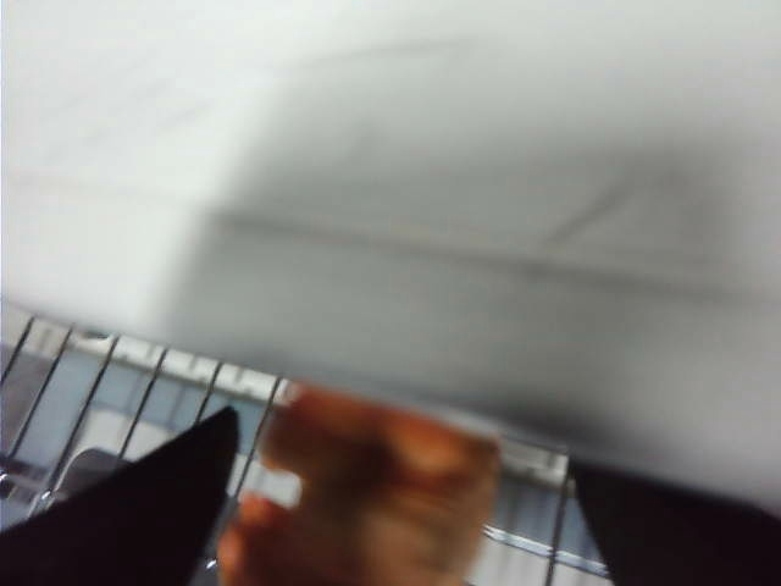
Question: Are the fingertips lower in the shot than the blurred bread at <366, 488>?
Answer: no

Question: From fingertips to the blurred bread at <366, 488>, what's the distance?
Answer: 2.3 centimetres

